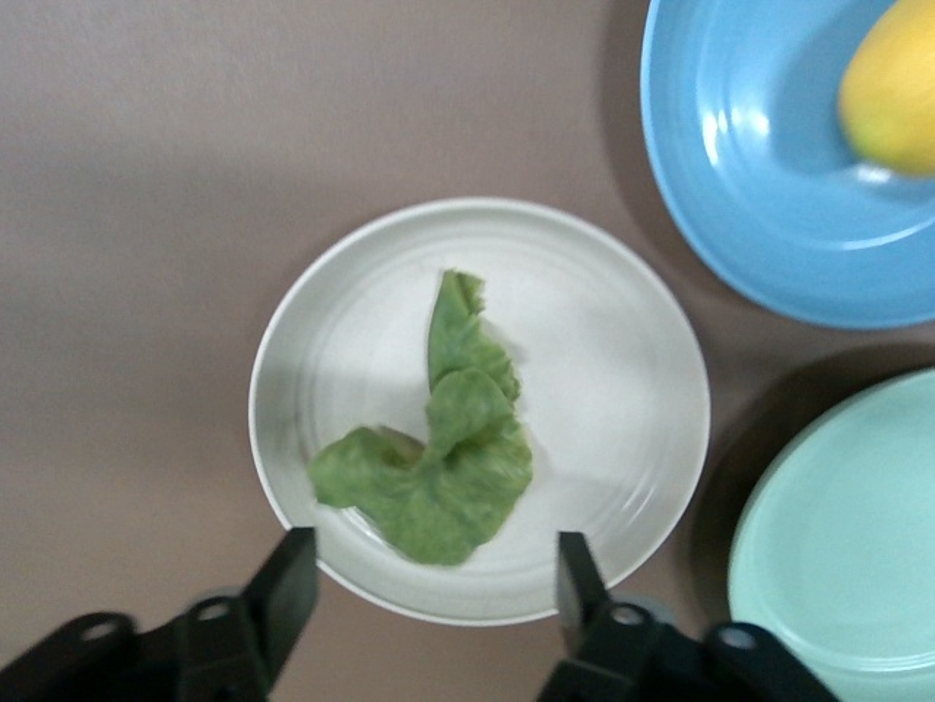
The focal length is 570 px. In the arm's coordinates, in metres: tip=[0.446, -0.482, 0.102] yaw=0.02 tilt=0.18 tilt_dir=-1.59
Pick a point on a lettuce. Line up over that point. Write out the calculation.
Lettuce: pixel (436, 448)
Going straight down, the gripper lands at: (449, 448)
Gap right in the picture ≈ -0.006 m
Gap up in the picture ≈ 0.000 m
Picture right, in the arm's axes = (cos(yaw), sin(yaw)) = (cos(0.02), sin(0.02)) = (1.000, 0.020)
Picture up, in the arm's axes = (-sin(yaw), cos(yaw)) = (-0.020, 1.000)
Move = gap right × picture right + gap up × picture up = -0.006 × (1.000, 0.020) + 0.000 × (-0.020, 1.000) = (-0.006, 0.000) m
Goal = tip + move = (0.446, -0.482) + (-0.006, 0.000) = (0.440, -0.482) m
Distance to move = √((-0.006)² + 0.000²) = 0.006 m
Already lined up (within 0.02 m)? 0.006 < 0.02, so yes
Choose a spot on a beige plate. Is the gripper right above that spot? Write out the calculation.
Beige plate: pixel (628, 366)
Going straight down, the gripper lands at: (449, 448)
Gap right in the picture ≈ 0.080 m
Gap up in the picture ≈ 0.031 m
Picture right, in the arm's axes = (cos(yaw), sin(yaw)) = (cos(0.02), sin(0.02)) = (1.000, 0.020)
Picture up, in the arm's axes = (-sin(yaw), cos(yaw)) = (-0.020, 1.000)
Move = gap right × picture right + gap up × picture up = 0.080 × (1.000, 0.020) + 0.031 × (-0.020, 1.000) = (0.079, 0.033) m
Goal = tip + move = (0.446, -0.482) + (0.079, 0.033) = (0.525, -0.449) m
Distance to move = √(0.079² + 0.033²) = 0.086 m
Lined up (within 0.02 m)? 0.086 ≥ 0.02, so no
